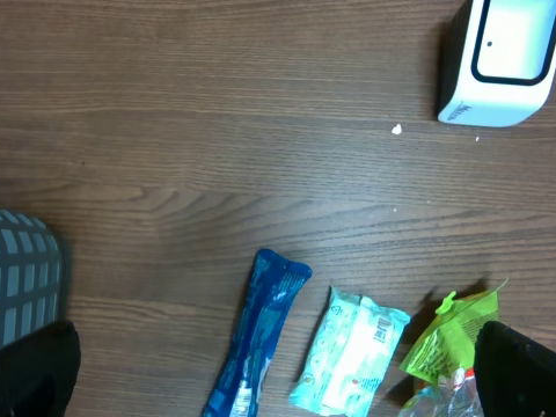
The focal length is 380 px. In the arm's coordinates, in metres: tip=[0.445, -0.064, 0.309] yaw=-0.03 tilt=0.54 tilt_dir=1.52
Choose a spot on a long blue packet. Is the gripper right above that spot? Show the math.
Long blue packet: pixel (282, 276)
Going straight down, the gripper lands at: (266, 267)
Error right in the picture ≈ 0.015 m
Error up in the picture ≈ -0.008 m
Picture right, in the arm's axes = (cos(yaw), sin(yaw)) = (cos(-0.03), sin(-0.03)) = (1.000, -0.030)
Picture up, in the arm's axes = (-sin(yaw), cos(yaw)) = (0.030, 1.000)
Move = error right * picture right + error up * picture up = 0.015 * (1.000, -0.030) + (-0.008) * (0.030, 1.000) = (0.015, -0.008) m
Goal = tip + move = (0.445, -0.064) + (0.015, -0.008) = (0.460, -0.072) m
Length of the move = sqrt(0.015^2 + (-0.008)^2) = 0.017 m
Lined up (within 0.02 m)? 0.017 < 0.02, so yes
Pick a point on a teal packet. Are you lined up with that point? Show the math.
Teal packet: pixel (360, 328)
Going straight down, the gripper lands at: (266, 267)
Error right in the picture ≈ 0.094 m
Error up in the picture ≈ -0.058 m
Picture right, in the arm's axes = (cos(yaw), sin(yaw)) = (cos(-0.03), sin(-0.03)) = (1.000, -0.030)
Picture up, in the arm's axes = (-sin(yaw), cos(yaw)) = (0.030, 1.000)
Move = error right * picture right + error up * picture up = 0.094 * (1.000, -0.030) + (-0.058) * (0.030, 1.000) = (0.092, -0.061) m
Goal = tip + move = (0.445, -0.064) + (0.092, -0.061) = (0.537, -0.125) m
Length of the move = sqrt(0.092^2 + (-0.061)^2) = 0.110 m
Lined up (within 0.02 m)? 0.110 >= 0.02, so no
